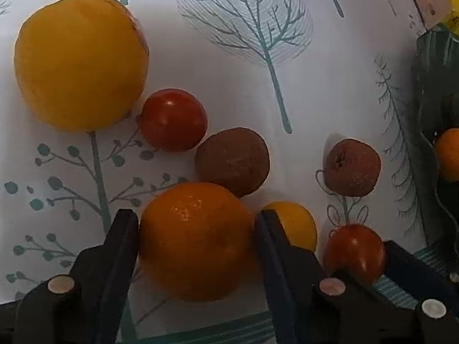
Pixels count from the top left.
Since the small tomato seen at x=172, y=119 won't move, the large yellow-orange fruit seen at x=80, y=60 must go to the right in the image to meet it.
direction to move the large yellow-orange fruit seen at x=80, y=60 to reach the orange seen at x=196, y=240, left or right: right
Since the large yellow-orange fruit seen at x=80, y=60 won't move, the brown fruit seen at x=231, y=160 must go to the left in the image to meet it.
